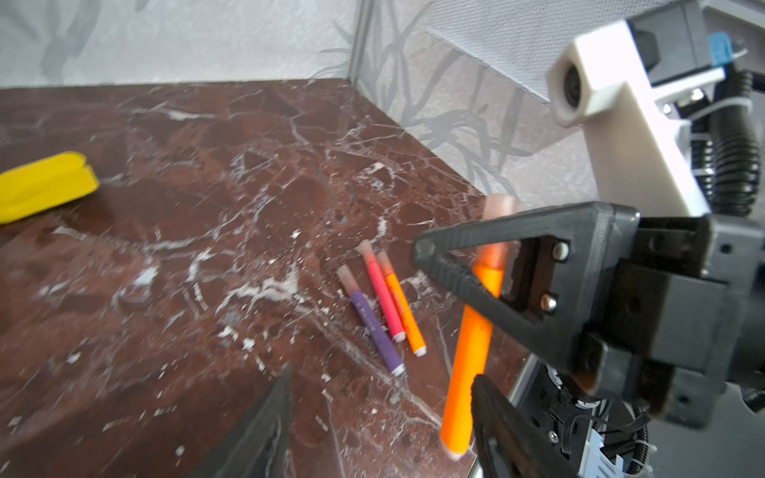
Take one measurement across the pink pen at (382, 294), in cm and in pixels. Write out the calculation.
True size ~ 13.5 cm
Edge pixels: (361, 241), (401, 341)
Size in the image = sqrt((401 - 361)**2 + (341 - 241)**2) = 108 px
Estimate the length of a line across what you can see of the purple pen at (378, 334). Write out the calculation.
True size ~ 13.3 cm
Edge pixels: (340, 267), (400, 374)
Size in the image = sqrt((400 - 340)**2 + (374 - 267)**2) = 123 px
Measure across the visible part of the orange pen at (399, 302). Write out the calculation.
True size ~ 13.3 cm
Edge pixels: (379, 253), (422, 355)
Size in the image = sqrt((422 - 379)**2 + (355 - 253)**2) = 111 px
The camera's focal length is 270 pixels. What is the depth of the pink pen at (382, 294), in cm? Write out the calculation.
Distance from the camera = focal length * true size / size in the image = 270 * 13.5 / 108 = 33.8 cm
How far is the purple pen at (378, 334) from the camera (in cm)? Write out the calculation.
Distance from the camera = focal length * true size / size in the image = 270 * 13.3 / 123 = 29.2 cm
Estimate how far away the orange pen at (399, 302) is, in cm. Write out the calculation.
Distance from the camera = focal length * true size / size in the image = 270 * 13.3 / 111 = 32.4 cm
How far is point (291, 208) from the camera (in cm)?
39.1
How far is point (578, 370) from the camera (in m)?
0.107
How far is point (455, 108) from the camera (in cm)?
64.4
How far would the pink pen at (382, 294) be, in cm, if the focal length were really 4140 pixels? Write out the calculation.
Distance from the camera = focal length * true size / size in the image = 4140 * 13.5 / 108 = 517.5 cm
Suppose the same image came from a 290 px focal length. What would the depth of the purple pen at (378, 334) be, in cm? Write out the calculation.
Distance from the camera = focal length * true size / size in the image = 290 * 13.3 / 123 = 31.4 cm
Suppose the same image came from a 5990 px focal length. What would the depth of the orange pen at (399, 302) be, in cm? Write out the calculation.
Distance from the camera = focal length * true size / size in the image = 5990 * 13.3 / 111 = 717.7 cm
